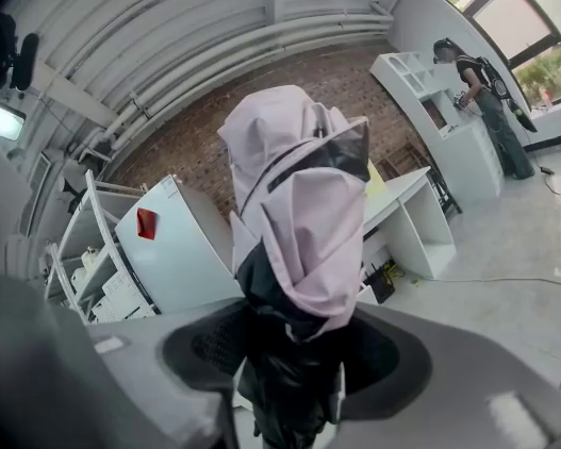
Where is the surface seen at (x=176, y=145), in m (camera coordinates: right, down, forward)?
(-1.034, -0.765, 1.349)

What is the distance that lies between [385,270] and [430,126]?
160.6cm

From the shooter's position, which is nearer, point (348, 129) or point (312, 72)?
point (348, 129)

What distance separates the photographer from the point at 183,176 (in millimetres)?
1353

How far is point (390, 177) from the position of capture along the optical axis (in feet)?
4.367

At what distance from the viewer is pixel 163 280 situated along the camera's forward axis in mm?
754

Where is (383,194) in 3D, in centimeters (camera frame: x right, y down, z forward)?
(73.5, -21.7, 100.5)

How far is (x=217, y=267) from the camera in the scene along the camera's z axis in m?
0.759

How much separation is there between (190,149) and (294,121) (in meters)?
1.688

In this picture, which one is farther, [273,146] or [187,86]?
[187,86]

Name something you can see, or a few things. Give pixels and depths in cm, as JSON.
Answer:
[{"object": "umbrella", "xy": [299, 216], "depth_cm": 5.8}]

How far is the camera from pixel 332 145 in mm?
59

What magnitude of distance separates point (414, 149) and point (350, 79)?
108.7cm

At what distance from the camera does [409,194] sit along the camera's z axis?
2.639 ft

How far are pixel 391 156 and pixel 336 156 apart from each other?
1.825 meters

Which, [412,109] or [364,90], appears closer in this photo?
[412,109]

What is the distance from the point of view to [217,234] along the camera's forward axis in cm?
94.3

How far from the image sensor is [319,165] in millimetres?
60
